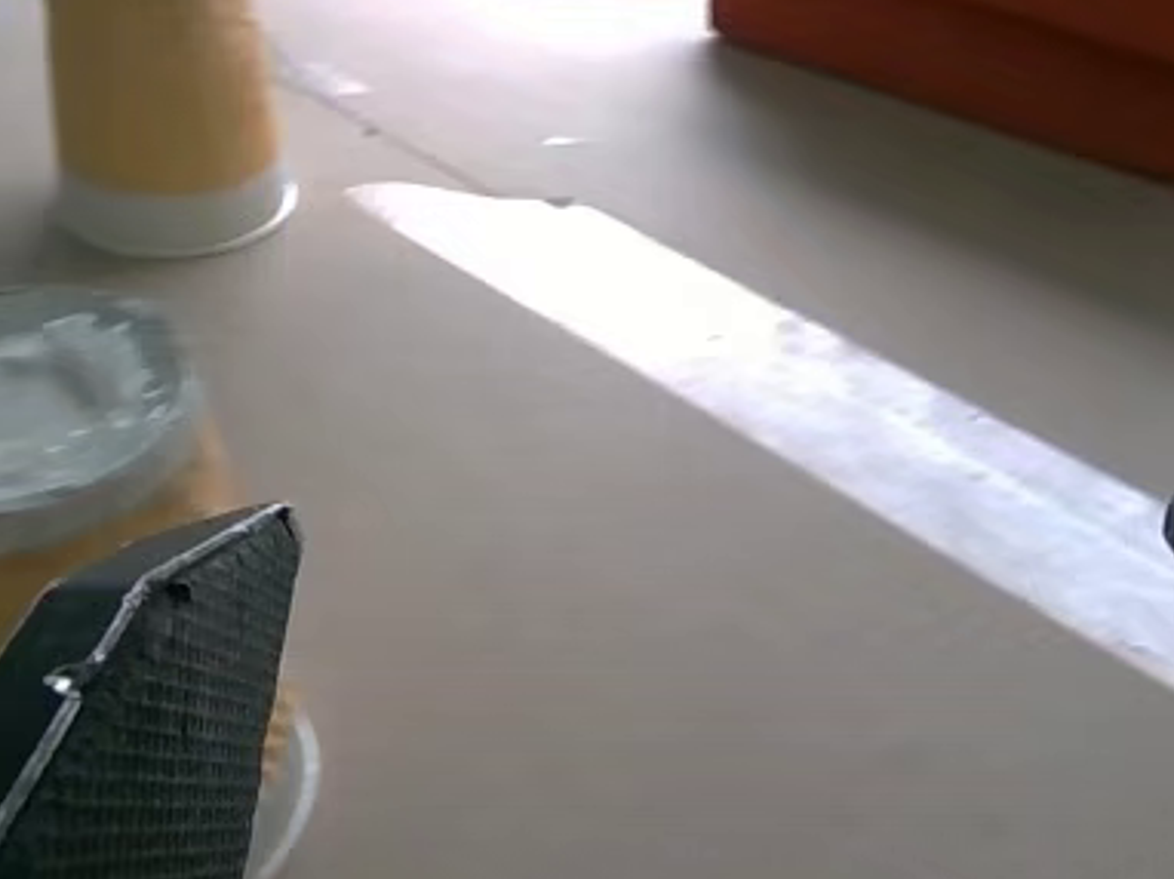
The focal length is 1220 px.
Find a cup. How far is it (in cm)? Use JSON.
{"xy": [164, 130], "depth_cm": 32.8}
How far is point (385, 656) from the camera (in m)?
0.224
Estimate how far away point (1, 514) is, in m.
0.144
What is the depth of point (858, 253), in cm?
38.2
